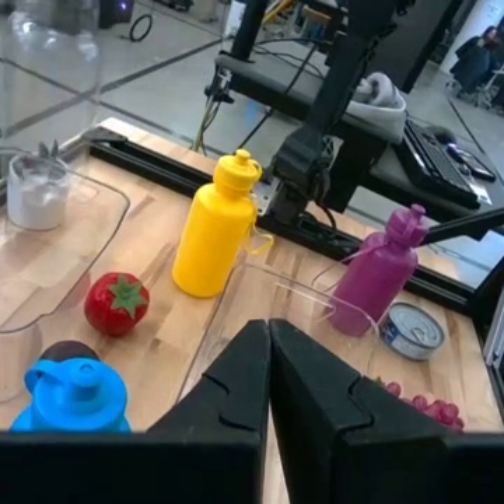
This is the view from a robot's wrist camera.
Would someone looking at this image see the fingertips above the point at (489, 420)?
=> yes
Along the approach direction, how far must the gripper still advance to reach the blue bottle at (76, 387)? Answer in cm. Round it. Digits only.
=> 9
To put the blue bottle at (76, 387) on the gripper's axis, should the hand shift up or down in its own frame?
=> down
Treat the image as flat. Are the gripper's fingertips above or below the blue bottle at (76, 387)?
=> above
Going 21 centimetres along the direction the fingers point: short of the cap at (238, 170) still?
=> yes
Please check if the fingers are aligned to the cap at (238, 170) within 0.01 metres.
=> no
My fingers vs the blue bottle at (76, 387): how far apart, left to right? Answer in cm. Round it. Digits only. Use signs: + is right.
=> -8
